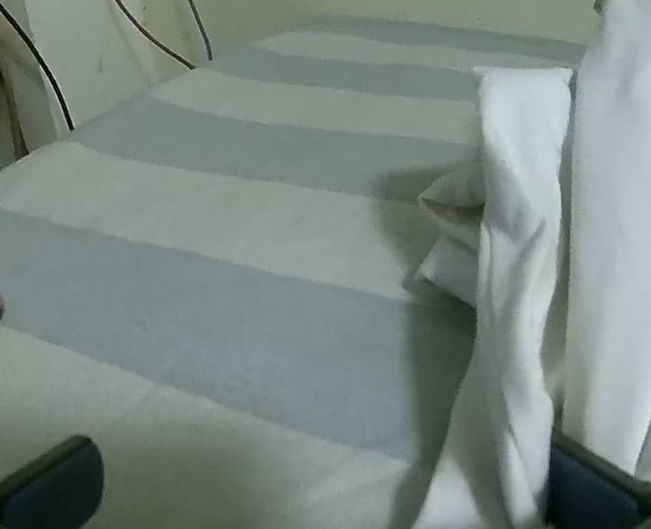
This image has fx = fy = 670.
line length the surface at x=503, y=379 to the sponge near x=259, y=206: not in this picture
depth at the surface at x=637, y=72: 189 millimetres
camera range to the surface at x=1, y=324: 216 millimetres
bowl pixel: not in the image
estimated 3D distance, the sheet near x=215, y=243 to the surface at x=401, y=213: 73 millimetres
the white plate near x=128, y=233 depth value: can't see any white plate
